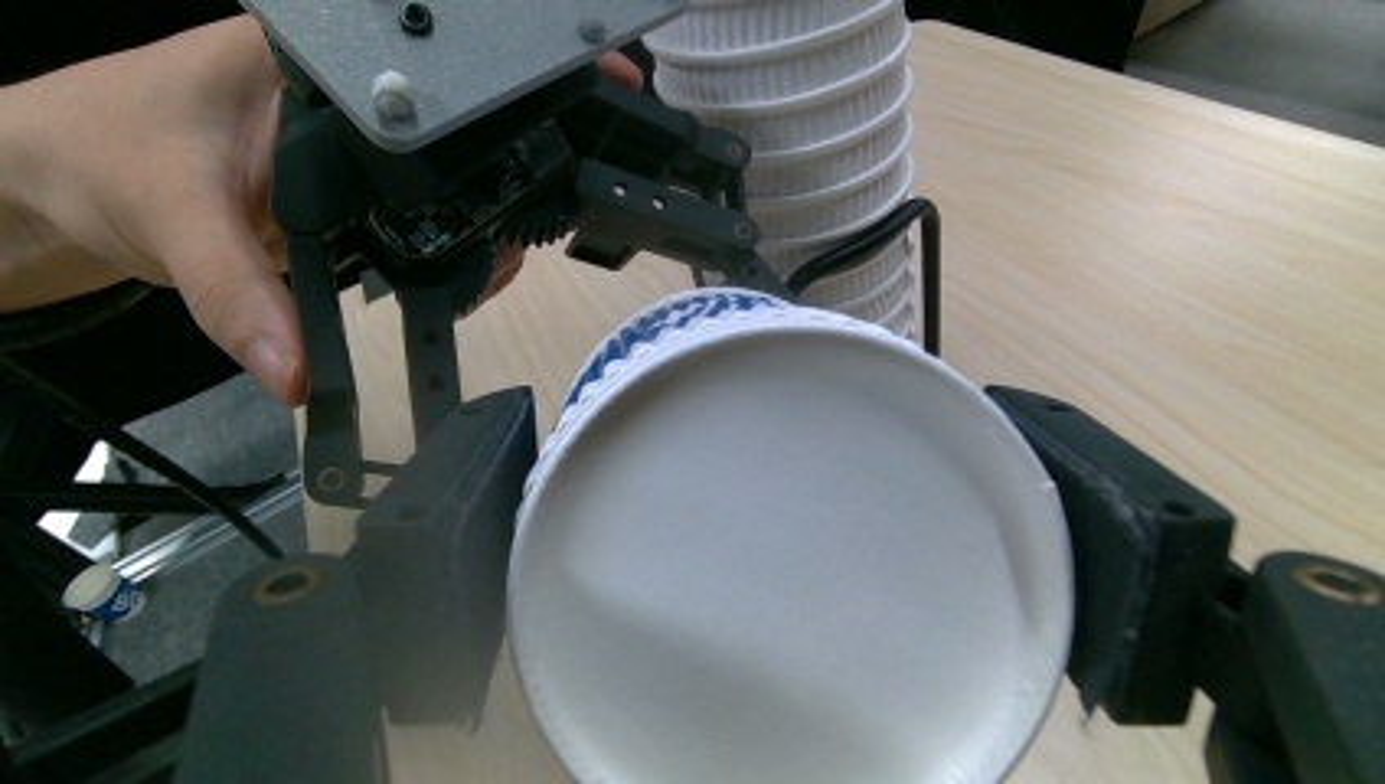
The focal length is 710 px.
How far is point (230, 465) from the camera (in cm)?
150.3
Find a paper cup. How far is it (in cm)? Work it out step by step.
Location: (792, 570)
Endpoints: (517, 537), (1063, 537)
Apparent span = 1063 − 517 = 546 px
True span ≈ 6.0 cm
Distance = focal length × true span / apparent span = 710 × 6.0 / 546 = 7.8 cm
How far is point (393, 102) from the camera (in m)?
0.12
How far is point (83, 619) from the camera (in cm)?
126.4
